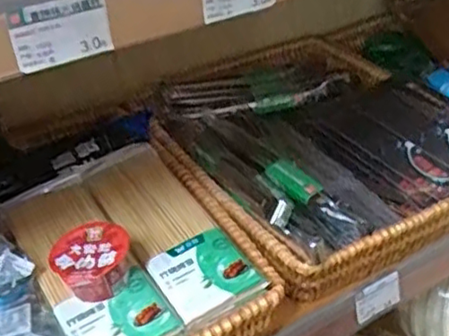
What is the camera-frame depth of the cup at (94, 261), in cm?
56.6
